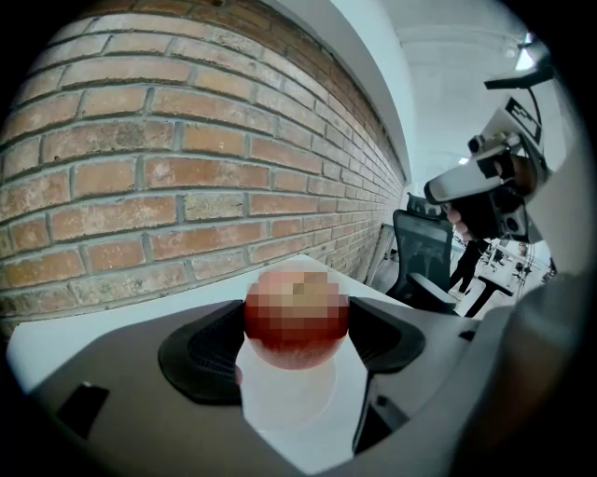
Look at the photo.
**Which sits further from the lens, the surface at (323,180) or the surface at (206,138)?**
The surface at (323,180).

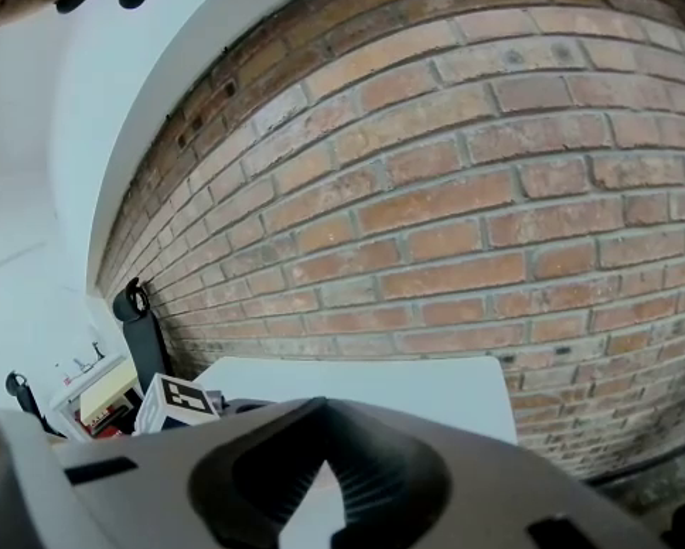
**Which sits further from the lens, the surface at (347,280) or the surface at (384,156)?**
The surface at (347,280).

